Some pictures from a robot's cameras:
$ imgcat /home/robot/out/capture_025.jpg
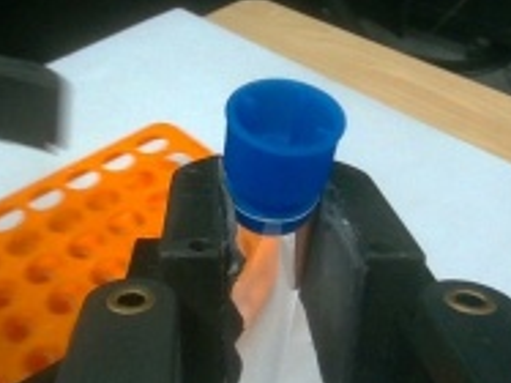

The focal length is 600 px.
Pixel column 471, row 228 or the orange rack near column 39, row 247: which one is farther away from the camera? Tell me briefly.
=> I'd go with pixel column 471, row 228.
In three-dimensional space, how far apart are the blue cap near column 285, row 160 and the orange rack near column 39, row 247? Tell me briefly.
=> I'd say 23.5cm.
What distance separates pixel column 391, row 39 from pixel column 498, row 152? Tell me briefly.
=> I get 119.6cm.
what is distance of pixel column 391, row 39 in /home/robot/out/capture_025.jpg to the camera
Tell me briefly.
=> I'd say 154.5cm.
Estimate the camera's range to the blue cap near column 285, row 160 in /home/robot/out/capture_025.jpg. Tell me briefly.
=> 6.9cm from the camera.
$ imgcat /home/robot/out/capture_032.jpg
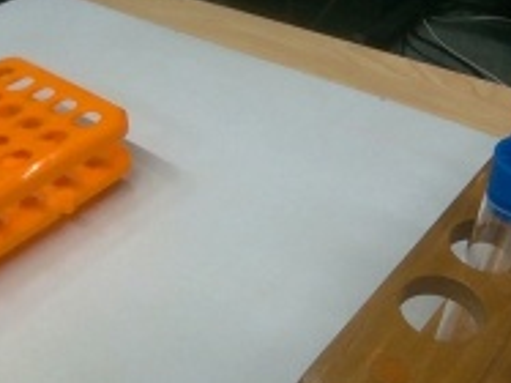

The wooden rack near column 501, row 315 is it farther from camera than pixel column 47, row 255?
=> no
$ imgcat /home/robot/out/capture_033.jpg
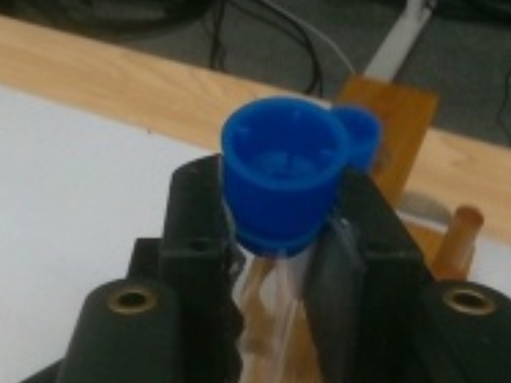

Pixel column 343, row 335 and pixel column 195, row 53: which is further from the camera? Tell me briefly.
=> Pixel column 195, row 53 is further.
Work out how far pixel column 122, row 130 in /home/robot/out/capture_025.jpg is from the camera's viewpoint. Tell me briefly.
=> Close to 42.9cm.
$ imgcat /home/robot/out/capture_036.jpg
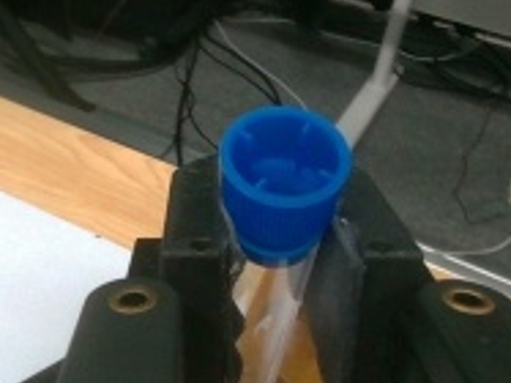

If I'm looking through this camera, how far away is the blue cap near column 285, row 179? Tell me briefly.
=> About 8.2cm from the camera.
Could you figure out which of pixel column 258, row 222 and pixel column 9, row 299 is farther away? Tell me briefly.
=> Pixel column 9, row 299 is the more distant one.
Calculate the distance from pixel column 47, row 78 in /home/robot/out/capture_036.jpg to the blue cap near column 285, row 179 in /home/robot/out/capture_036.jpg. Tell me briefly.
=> Looks like 148.2cm.
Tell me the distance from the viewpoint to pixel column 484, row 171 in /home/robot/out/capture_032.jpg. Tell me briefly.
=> It's 21.2cm away.
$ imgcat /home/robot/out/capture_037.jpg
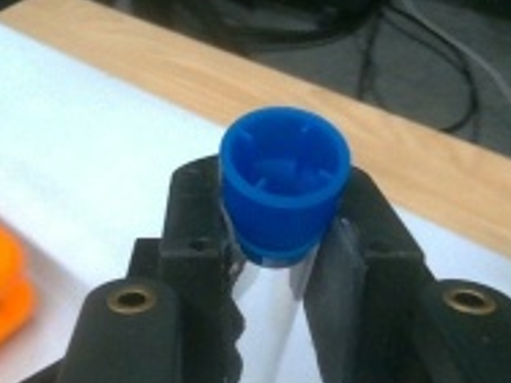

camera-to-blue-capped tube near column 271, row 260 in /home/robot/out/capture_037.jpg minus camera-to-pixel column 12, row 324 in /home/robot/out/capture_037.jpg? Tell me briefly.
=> Approximately -17.5cm.
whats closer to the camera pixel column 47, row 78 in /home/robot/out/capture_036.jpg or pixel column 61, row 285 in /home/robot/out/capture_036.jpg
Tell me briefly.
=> Looks like pixel column 61, row 285 in /home/robot/out/capture_036.jpg.
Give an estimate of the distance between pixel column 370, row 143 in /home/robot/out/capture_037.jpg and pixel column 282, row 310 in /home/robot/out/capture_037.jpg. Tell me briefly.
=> About 31.6cm.
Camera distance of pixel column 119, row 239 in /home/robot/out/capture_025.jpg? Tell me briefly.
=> Somewhere near 27.8cm.
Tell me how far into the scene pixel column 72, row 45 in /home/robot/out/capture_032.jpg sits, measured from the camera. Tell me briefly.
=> 50.0cm.
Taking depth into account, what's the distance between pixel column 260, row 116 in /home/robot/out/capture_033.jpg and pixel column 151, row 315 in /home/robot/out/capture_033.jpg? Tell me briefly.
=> Approximately 3.0cm.
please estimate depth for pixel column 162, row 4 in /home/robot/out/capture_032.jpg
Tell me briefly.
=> It's roughly 60.9cm from the lens.
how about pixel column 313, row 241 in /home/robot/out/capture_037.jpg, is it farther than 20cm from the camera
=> no
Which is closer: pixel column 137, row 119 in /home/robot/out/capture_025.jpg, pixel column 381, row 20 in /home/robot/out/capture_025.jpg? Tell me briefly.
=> Pretty sure it's pixel column 137, row 119 in /home/robot/out/capture_025.jpg.
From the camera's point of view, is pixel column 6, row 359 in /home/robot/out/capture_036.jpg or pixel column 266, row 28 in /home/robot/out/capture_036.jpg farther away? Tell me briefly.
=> Pixel column 266, row 28 in /home/robot/out/capture_036.jpg.
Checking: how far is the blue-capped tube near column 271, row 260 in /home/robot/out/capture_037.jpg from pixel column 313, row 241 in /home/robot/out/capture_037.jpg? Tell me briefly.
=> roughly 0.6cm
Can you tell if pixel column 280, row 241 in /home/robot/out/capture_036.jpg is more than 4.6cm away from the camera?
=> yes
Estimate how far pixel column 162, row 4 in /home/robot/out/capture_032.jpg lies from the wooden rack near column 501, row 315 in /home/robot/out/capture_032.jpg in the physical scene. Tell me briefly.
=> They're about 52.5cm apart.
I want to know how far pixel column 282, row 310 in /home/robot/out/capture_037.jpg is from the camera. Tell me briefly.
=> 9.5cm.
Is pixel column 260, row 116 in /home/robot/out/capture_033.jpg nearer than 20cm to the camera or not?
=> yes
